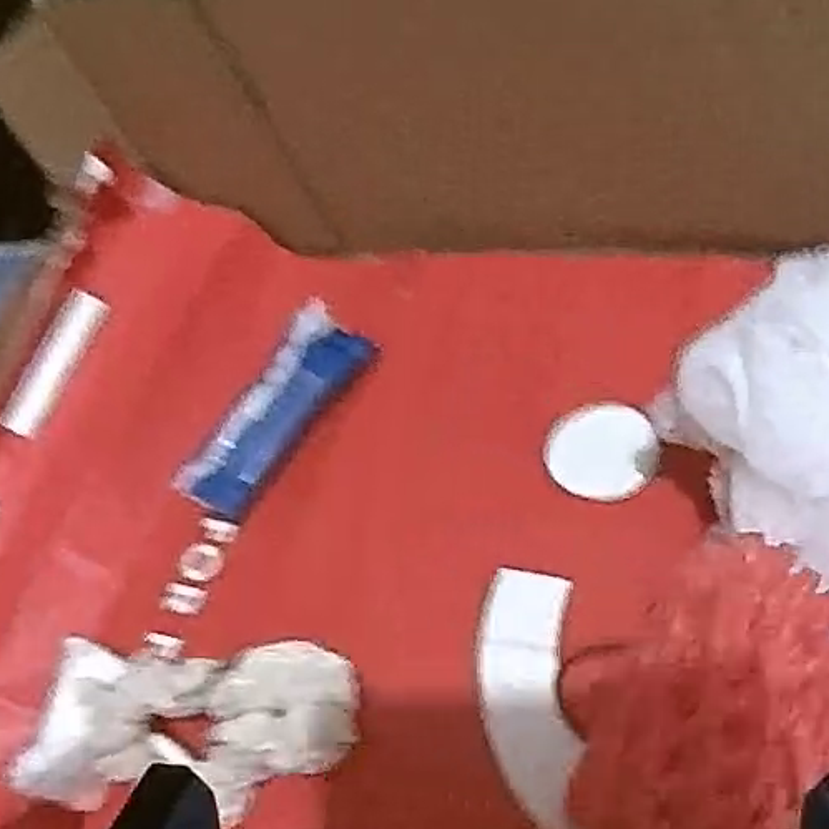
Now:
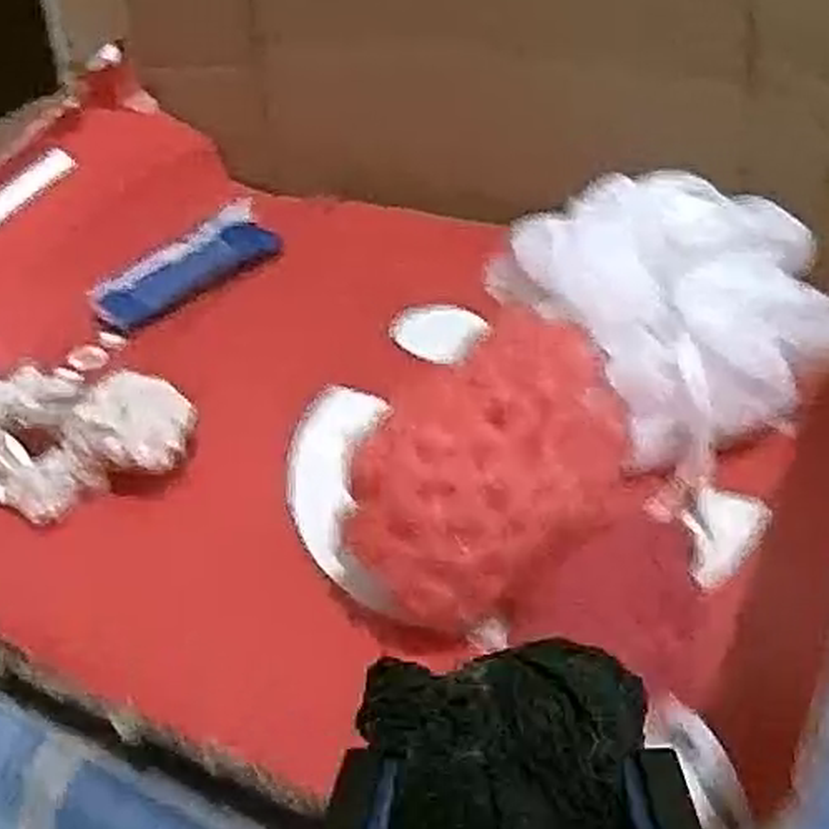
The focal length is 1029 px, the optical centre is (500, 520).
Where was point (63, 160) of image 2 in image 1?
[92, 305]
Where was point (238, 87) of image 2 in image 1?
[261, 158]
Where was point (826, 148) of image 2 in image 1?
out of view
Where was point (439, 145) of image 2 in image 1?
[526, 182]
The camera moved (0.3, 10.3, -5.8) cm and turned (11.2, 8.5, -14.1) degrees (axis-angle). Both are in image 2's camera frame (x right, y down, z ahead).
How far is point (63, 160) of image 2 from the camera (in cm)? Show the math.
Same point in image 1: (92, 305)
Lens distortion: too large to triangulate
Depth by eye ≈ 40.0 cm
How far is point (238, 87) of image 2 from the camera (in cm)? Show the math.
Same point in image 1: (261, 158)
Lens distortion: too large to triangulate
Depth by eye ≈ 41.0 cm
